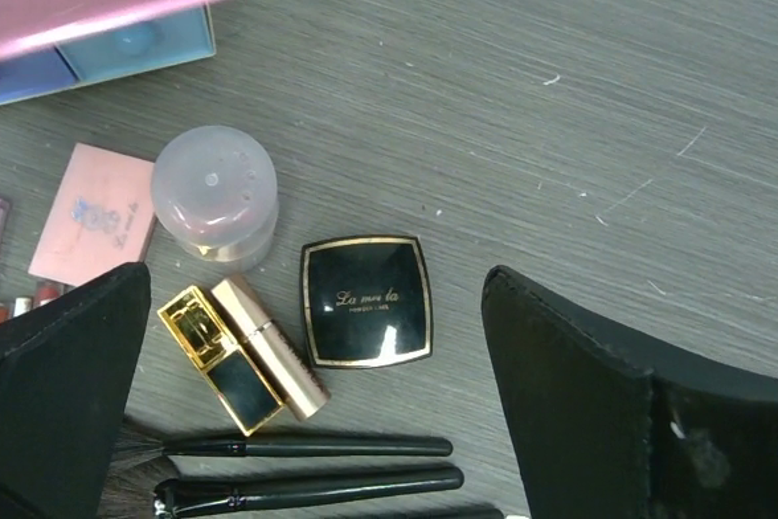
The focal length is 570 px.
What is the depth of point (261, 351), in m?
0.28
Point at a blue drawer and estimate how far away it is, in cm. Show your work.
Pixel: (159, 43)
Opposite edges: (71, 65), (210, 30)
Apparent size = √((210 − 71)² + (65 − 30)²) = 143 px
Real size ≈ 6.7 cm
Distance = focal length × real size ÷ apparent size = 570 × 6.7 ÷ 143 = 26.7 cm
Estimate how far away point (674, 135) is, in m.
0.34
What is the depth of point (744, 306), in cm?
32.3
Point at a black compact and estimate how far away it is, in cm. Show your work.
Pixel: (365, 286)
Opposite edges: (361, 235), (373, 367)
Apparent size = √((373 − 361)² + (367 − 235)²) = 133 px
Real size ≈ 6.6 cm
Distance = focal length × real size ÷ apparent size = 570 × 6.6 ÷ 133 = 28.3 cm
